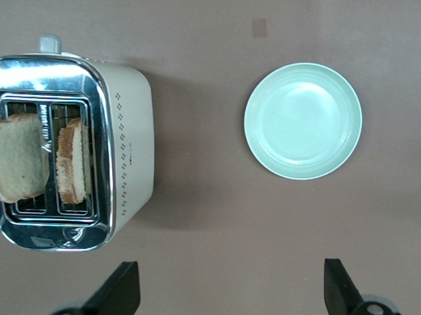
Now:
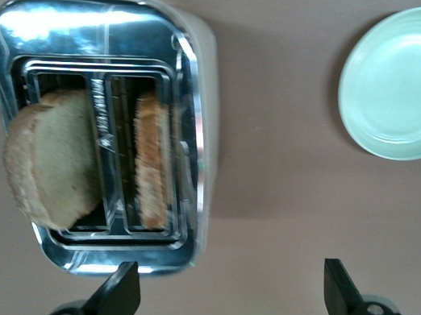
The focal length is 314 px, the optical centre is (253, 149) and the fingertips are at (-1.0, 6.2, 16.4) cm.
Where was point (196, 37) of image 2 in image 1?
[105, 80]
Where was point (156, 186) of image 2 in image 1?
[69, 170]
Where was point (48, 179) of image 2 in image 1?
[3, 166]
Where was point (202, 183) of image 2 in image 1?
[111, 177]
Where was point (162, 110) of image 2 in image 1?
[83, 125]
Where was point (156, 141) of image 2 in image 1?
[71, 141]
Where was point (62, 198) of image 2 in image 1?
[12, 181]
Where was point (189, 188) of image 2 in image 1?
[103, 181]
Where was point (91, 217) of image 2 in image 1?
[36, 203]
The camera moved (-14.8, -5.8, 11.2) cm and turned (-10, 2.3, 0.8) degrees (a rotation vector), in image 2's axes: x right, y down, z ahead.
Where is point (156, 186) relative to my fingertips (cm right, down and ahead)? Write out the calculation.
In image 1: (69, 170)
Lens distortion: small
Without the rotation = (69, 170) rotated by (10, -2.3, -0.8) degrees = (51, 118)
Shift in x = 51 - 156 = -105 px
Pixels from centre = 51 - 253 = -202 px
Depth = (focal length · move right - pixels from centre · move ahead) / shift = (314 · (-14.8) - (-202) · 11.2) / (-105) = (-4647.2 - (-2262.4)) / (-105) = -2384.8 / (-105) = 22.7 cm
Right of the camera = (x - centre x) · depth / focal length = (156 - 253) · 22.7 / 314 = -7.0 cm
Down from the camera = (y - centre y) · depth / focal length = (186 - 149) · 22.7 / 314 = 2.7 cm
Offset = (right, down, depth) - fingertips = (-7.0, 2.7, 22.7) - (-1.0, 6.2, 16.4) = (-6.0, -3.5, 6.3) cm
Between the fingers? no
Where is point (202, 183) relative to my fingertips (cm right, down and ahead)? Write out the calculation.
In image 1: (111, 177)
Lens distortion: small
Without the rotation = (111, 177) rotated by (10, -2.3, -0.8) degrees = (96, 124)
Shift in x = 96 - 202 = -106 px
Pixels from centre = 96 - 253 = -157 px
Depth = (focal length · move right - pixels from centre · move ahead) / shift = (314 · (-14.8) - (-157) · 11.2) / (-106) = (-4647.2 - (-1758.4)) / (-106) = -2888.8 / (-106) = 27.3 cm
Right of the camera = (x - centre x) · depth / focal length = (202 - 253) · 27.3 / 314 = -4.4 cm
Down from the camera = (y - centre y) · depth / focal length = (183 - 149) · 27.3 / 314 = 3.0 cm
Offset = (right, down, depth) - fingertips = (-4.4, 3.0, 27.3) - (-1.0, 6.2, 16.4) = (-3.4, -3.2, 10.9) cm
Between the fingers? no
